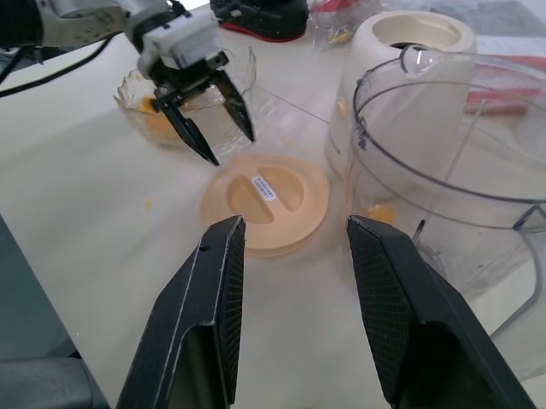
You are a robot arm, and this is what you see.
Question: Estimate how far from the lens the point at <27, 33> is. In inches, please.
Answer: I'd say 10.2 inches.

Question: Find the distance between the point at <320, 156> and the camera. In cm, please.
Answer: Close to 41.9 centimeters.

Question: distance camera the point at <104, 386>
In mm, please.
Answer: That's 261 millimeters.

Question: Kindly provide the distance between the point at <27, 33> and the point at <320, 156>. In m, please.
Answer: Just about 0.308 meters.

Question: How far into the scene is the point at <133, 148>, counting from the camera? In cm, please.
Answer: That's 43.6 centimeters.

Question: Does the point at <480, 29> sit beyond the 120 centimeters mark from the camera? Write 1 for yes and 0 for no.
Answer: 0

